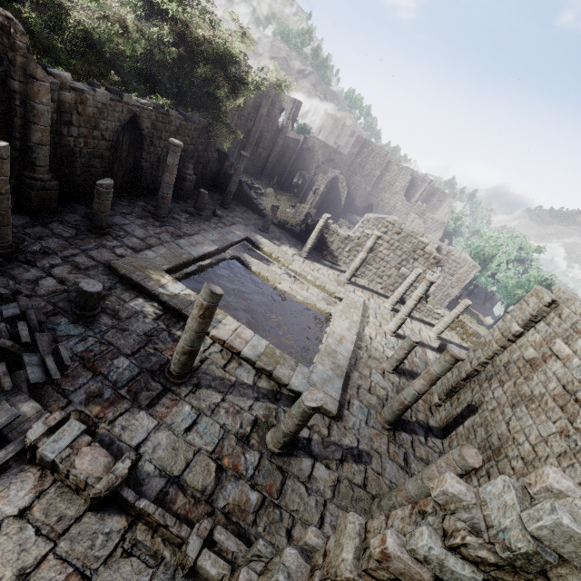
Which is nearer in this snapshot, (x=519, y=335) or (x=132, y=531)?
(x=132, y=531)

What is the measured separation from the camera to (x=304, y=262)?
65.5ft

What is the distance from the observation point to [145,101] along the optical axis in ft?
45.6

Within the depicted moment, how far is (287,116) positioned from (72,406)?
53.9m

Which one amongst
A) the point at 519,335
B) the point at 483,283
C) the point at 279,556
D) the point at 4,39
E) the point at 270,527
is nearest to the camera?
the point at 279,556

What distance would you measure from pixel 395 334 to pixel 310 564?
13843 mm

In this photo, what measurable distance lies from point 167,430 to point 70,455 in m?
2.08

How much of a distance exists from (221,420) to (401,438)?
22.8 feet

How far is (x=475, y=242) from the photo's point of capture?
126 feet

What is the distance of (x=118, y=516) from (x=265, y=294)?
10300 millimetres

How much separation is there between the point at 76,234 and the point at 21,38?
19.3ft

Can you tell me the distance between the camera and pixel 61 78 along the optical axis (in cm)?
1006

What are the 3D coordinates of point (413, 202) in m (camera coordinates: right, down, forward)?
(23.69, -16.87, 55.94)

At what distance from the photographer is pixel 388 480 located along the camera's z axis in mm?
9023

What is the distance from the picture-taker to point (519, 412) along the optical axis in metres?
9.37

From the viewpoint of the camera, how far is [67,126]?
11133 millimetres

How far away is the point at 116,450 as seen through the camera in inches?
248

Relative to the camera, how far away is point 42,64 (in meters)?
9.84

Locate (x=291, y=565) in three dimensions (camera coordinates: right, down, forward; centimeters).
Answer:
(2, 428, 453)

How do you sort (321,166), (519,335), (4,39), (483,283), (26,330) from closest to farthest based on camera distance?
(26,330), (4,39), (519,335), (483,283), (321,166)

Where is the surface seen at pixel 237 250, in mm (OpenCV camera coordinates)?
(-3154, -2399, 17250)

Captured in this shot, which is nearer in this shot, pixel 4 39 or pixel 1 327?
pixel 1 327

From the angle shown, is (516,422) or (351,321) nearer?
(516,422)
